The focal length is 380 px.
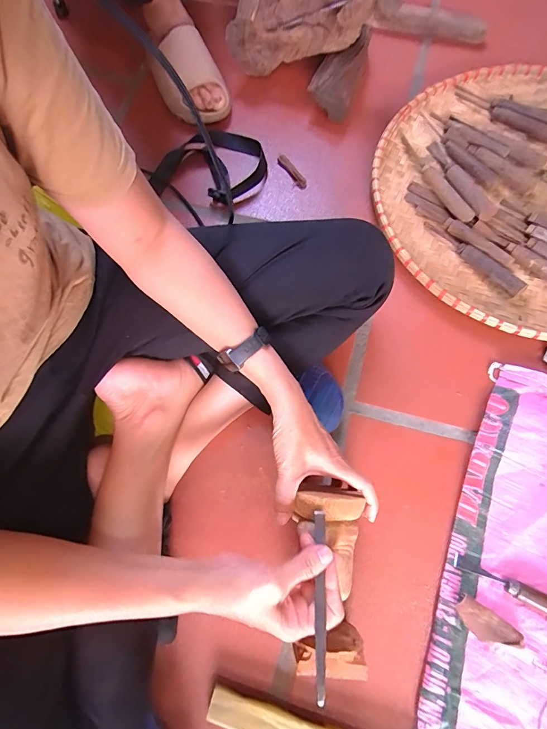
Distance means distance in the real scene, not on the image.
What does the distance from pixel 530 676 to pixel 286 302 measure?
49.4cm

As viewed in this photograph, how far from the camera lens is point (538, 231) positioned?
22.22 inches

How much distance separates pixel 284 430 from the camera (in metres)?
0.374

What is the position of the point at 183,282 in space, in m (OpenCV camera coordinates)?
(-0.092, -0.083, 0.383)

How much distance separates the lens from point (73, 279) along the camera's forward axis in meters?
0.382

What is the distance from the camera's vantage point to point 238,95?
2.209 ft

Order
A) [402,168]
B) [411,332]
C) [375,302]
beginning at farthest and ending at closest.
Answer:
[402,168]
[411,332]
[375,302]

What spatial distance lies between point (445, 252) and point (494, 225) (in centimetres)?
9.1

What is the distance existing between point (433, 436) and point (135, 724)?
0.434 m

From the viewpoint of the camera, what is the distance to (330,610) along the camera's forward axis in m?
0.324

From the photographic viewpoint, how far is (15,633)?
0.308m

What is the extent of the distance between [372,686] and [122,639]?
28.0cm

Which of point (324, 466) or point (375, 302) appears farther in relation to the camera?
point (375, 302)

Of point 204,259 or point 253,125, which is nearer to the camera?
point 204,259

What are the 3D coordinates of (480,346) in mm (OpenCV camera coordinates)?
(290, -25, 527)

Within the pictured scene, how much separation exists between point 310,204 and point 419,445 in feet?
1.327

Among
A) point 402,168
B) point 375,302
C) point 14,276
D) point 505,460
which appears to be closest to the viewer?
point 14,276

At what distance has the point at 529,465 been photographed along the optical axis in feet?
1.573

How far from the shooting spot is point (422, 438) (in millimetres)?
497

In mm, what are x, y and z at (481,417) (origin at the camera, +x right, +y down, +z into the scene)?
(278, 71, 500)

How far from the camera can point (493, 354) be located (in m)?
0.524

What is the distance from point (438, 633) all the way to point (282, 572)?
0.247 metres
